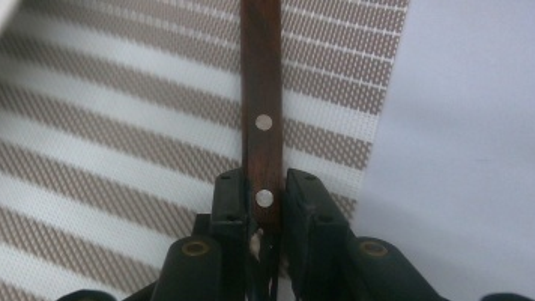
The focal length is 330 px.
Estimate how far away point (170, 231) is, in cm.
11.4
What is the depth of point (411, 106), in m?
0.124
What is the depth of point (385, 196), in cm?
11.6
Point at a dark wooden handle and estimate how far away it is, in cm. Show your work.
Pixel: (262, 140)
Edges: (242, 116), (279, 116)
Size in pixels = 279 − 242 = 37 px
True size ≈ 1.1 cm
Distance from the camera = focal length × true size ÷ size in pixels = 330 × 1.1 ÷ 37 = 9.8 cm
